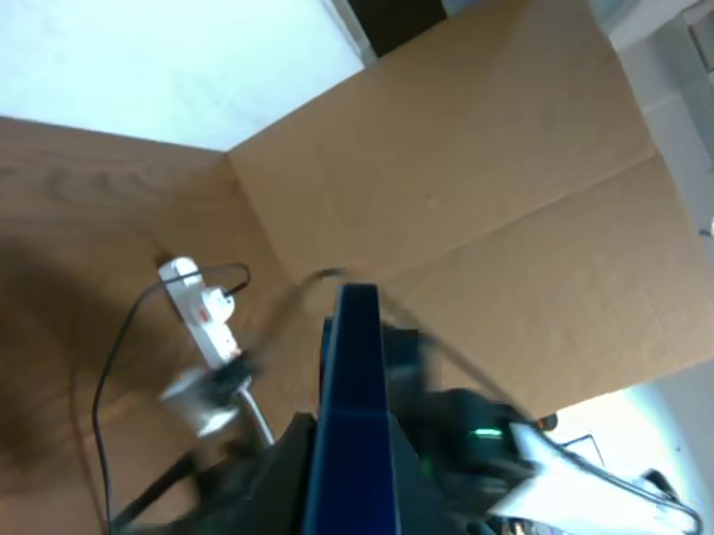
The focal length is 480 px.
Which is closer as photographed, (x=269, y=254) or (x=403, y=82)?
(x=403, y=82)

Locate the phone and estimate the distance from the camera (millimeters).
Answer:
[402,354], 320 millimeters

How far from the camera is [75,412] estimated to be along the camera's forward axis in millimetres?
451

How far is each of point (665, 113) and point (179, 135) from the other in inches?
122.64

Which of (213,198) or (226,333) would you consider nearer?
(226,333)

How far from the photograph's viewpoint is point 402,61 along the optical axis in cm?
93.9

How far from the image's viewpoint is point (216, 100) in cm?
77.6

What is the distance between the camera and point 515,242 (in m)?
0.949

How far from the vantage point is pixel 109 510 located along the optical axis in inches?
17.28

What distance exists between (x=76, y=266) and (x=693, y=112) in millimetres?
3420

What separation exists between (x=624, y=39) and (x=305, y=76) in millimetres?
2662

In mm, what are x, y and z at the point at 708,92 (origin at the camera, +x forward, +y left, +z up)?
(2675, -1944, 967)

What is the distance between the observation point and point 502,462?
348mm

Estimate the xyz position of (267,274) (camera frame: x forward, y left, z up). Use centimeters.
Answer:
(99.9, 18.6, -1.4)

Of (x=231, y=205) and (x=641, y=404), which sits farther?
(x=641, y=404)

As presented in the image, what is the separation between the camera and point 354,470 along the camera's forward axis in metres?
0.068

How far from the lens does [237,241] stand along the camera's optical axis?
3.056 ft

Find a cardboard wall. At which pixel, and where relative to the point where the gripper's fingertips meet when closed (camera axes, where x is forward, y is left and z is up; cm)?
(496, 177), offset (84.1, -27.0, 20.7)

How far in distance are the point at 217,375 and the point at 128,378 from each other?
0.276 metres
